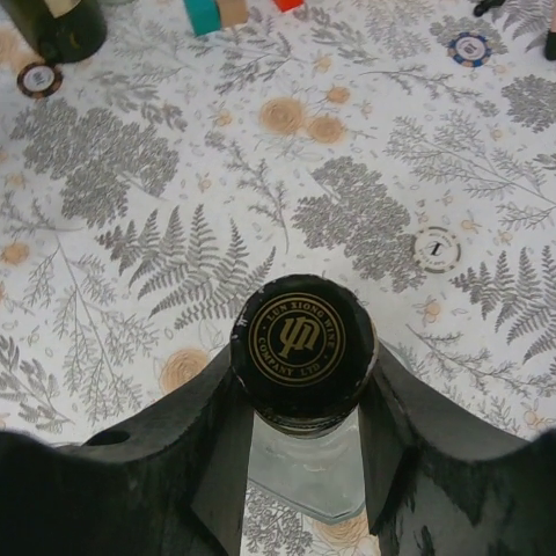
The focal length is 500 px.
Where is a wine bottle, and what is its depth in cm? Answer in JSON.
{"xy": [52, 34], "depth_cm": 41.9}
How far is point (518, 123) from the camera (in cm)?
44.7
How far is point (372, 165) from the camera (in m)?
0.430
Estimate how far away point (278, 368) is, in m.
0.102
